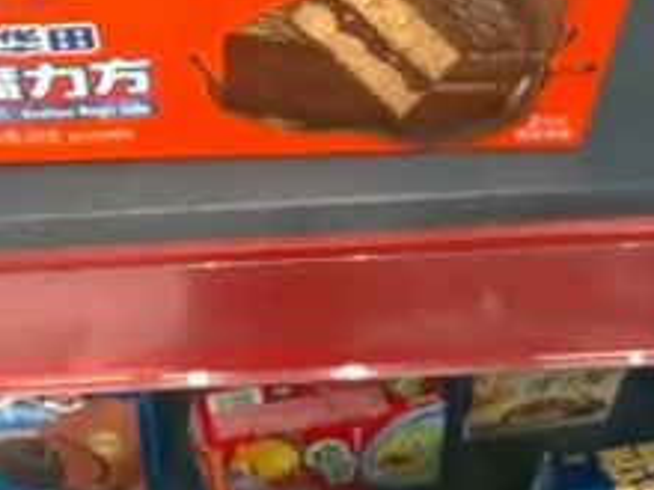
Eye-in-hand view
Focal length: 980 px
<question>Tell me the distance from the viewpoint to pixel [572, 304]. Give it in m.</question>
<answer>About 0.256 m.</answer>
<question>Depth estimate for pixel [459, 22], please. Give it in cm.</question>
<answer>About 23.0 cm.</answer>
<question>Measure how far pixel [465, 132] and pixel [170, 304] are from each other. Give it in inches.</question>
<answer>Around 3.4 in, point to point.</answer>
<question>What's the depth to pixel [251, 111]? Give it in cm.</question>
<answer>The camera is 24.5 cm from pixel [251, 111].</answer>
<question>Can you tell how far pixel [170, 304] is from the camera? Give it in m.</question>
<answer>Roughly 0.244 m.</answer>
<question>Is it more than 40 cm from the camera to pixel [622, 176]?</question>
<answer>No.</answer>
